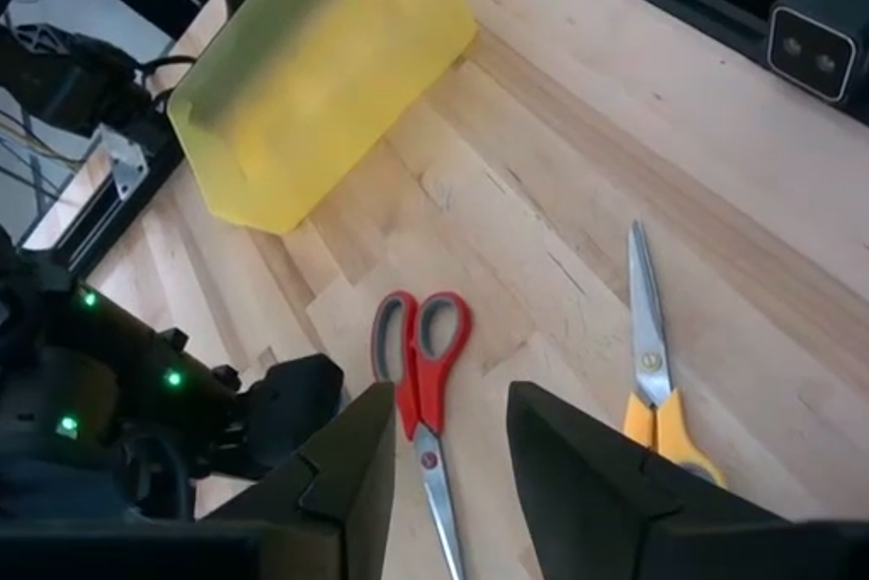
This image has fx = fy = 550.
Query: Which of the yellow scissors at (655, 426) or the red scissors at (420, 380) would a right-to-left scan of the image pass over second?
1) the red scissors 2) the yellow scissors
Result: 1) the red scissors
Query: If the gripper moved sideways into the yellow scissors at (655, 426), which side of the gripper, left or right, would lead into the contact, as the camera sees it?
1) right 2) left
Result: 1) right
